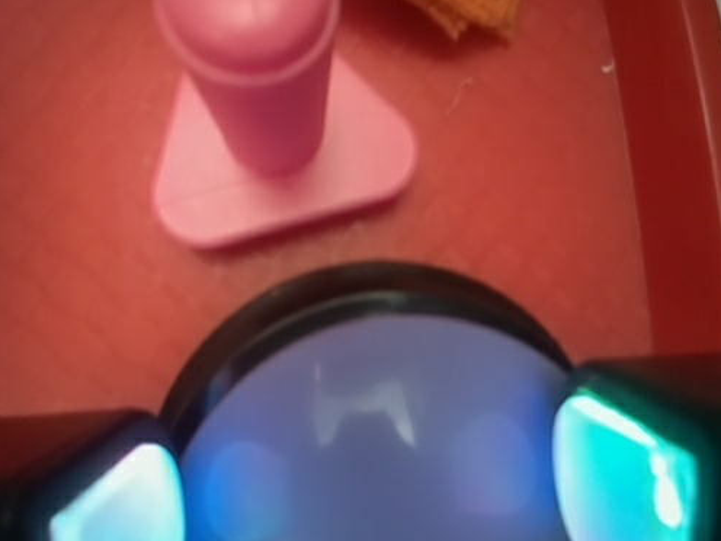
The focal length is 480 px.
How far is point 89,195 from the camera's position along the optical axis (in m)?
0.094

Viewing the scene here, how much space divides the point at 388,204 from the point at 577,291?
0.156 ft

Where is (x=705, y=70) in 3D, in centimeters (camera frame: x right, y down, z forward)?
(7.0, -4.1, 9.1)

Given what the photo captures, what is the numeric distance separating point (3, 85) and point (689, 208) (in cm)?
14.3

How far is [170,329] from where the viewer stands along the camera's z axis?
9.7cm

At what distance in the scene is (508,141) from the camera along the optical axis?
0.341 feet

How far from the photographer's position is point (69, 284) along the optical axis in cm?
9.4

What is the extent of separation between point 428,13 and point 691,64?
55mm

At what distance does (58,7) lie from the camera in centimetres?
9.1

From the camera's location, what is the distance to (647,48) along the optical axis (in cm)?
9.9

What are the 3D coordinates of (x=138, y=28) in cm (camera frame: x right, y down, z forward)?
(-4.5, -4.9, 9.4)

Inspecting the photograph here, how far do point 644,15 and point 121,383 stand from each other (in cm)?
13.6

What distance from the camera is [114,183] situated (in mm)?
94

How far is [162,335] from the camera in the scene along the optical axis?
0.097 metres

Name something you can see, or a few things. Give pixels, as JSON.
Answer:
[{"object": "pink peg", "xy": [253, 45]}]
